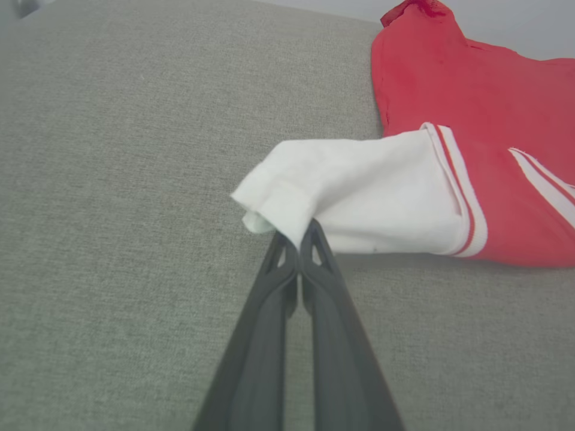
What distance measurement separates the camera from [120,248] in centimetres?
16.6

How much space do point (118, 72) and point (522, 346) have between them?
34.7 centimetres

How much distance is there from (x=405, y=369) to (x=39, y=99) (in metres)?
0.305

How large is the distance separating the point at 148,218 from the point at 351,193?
12.0cm

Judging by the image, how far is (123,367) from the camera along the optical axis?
14.2 centimetres

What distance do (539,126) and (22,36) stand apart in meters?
0.502

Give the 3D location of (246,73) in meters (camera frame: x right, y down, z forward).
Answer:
(-0.036, -0.125, 0.256)

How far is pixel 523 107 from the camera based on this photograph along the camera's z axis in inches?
10.34

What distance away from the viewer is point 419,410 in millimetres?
140

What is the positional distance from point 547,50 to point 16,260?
2.806 feet

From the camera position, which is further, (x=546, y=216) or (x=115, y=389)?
(x=546, y=216)

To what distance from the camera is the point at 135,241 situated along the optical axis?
168mm

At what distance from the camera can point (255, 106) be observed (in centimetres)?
23.0

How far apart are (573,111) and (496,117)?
4.46 inches

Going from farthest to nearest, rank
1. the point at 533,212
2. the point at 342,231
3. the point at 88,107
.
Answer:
the point at 88,107 → the point at 533,212 → the point at 342,231

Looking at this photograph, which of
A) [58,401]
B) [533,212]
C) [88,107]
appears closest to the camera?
[58,401]

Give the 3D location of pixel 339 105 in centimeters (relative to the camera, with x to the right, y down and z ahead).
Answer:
(4.3, -9.2, 23.9)

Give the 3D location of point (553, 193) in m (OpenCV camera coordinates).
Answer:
(0.171, -0.014, 0.170)

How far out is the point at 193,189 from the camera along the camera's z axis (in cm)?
18.5

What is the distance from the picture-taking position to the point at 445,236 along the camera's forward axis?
12.7 cm

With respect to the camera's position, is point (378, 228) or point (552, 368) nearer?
point (378, 228)

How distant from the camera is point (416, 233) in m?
0.123

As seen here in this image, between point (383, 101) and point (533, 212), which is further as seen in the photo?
point (383, 101)
